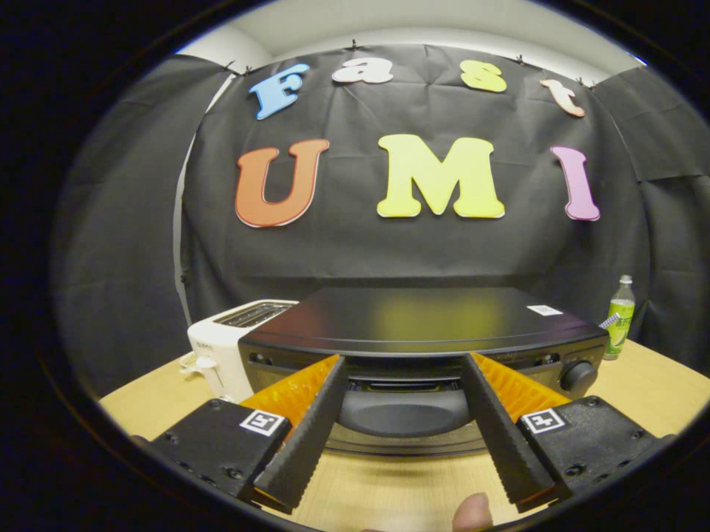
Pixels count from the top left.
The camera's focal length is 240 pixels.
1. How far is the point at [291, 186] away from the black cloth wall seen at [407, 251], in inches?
About 16.8 inches, straight-line.
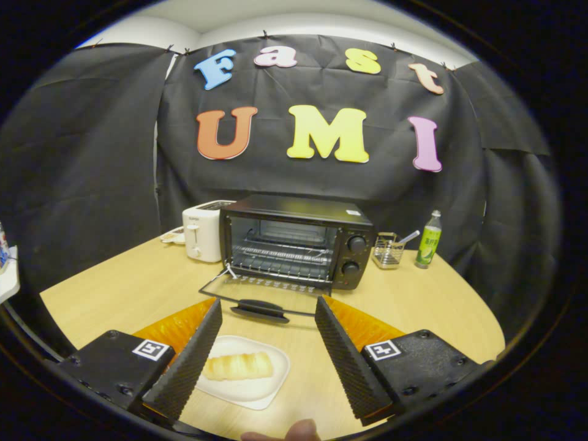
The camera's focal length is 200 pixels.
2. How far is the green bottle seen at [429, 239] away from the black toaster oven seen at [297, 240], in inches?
About 16.6 inches, straight-line.
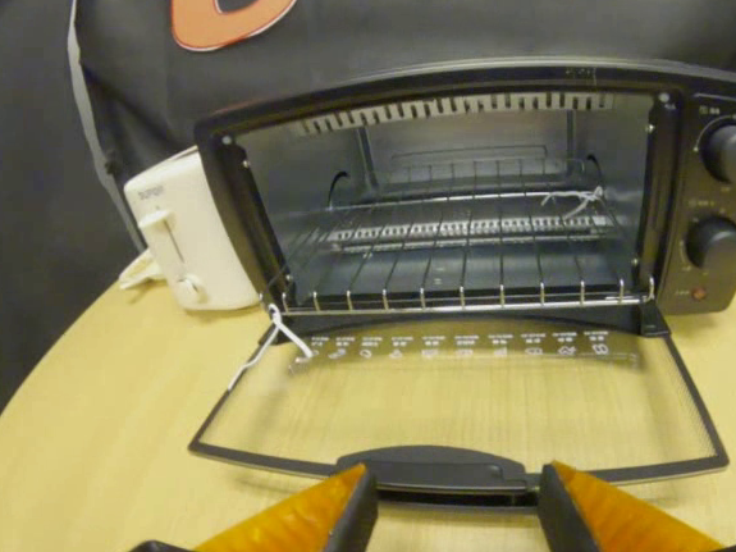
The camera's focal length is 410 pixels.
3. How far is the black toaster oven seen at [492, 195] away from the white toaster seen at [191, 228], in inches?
About 10.5 inches, straight-line.
